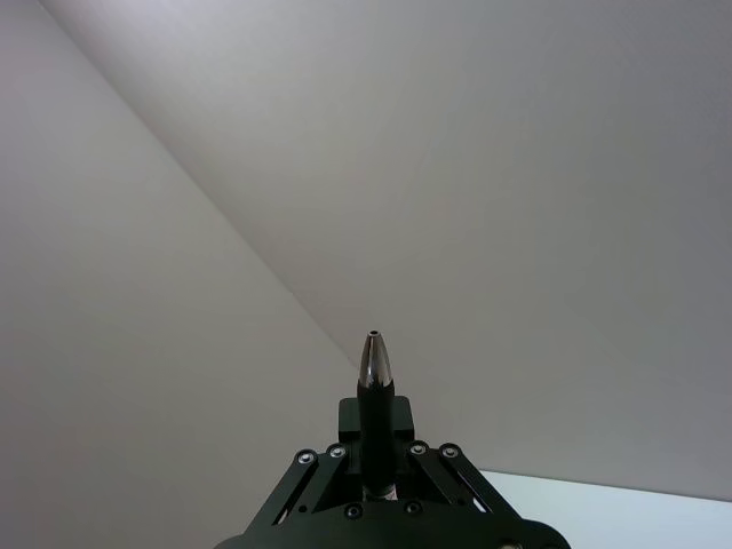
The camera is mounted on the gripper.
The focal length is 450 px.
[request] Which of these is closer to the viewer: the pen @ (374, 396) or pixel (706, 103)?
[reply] the pen @ (374, 396)
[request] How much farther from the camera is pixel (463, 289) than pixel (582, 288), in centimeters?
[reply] 10.9 centimetres
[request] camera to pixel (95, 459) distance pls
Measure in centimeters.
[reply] 61.4 centimetres
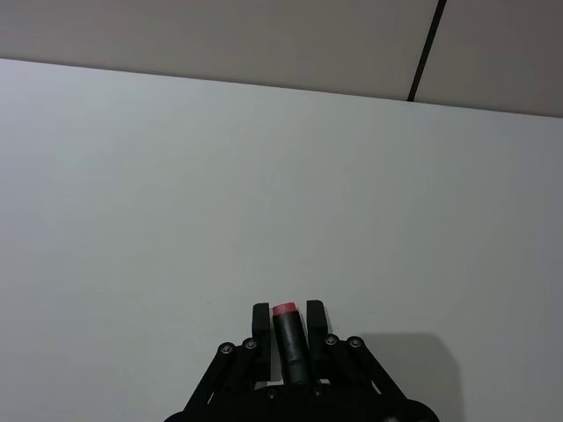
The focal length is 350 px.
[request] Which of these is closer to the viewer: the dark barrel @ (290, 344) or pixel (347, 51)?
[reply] the dark barrel @ (290, 344)
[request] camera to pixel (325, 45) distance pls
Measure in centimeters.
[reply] 24.7 centimetres
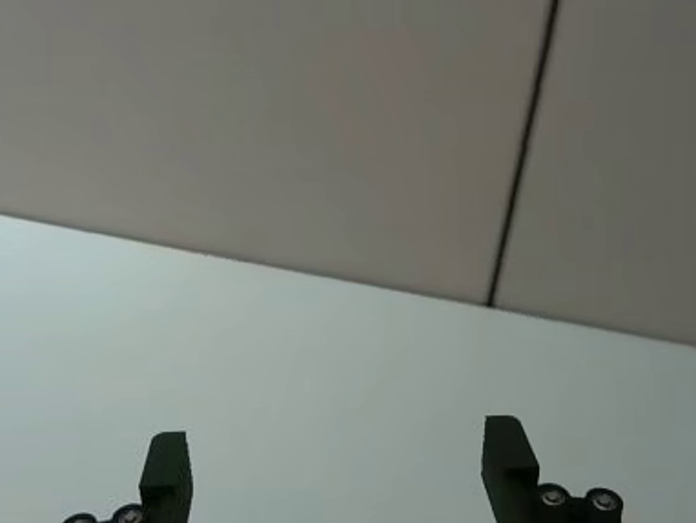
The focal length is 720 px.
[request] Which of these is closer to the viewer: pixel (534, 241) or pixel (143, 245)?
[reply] pixel (534, 241)
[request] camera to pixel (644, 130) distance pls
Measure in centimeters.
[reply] 32.7 centimetres
